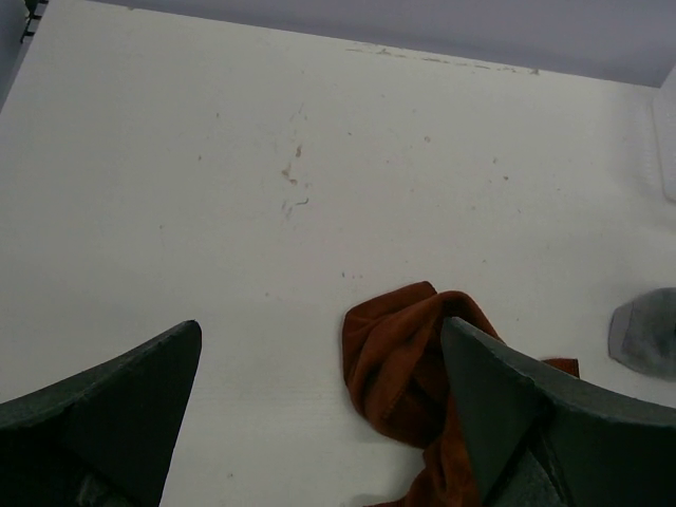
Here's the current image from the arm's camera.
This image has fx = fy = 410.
pixel column 237, row 305 z-depth	38 centimetres
pixel column 457, row 95 z-depth	55 centimetres
pixel column 200, row 123 z-depth	46 centimetres
pixel column 612, row 26 z-depth	57 centimetres
pixel column 564, row 133 z-depth	56 centimetres
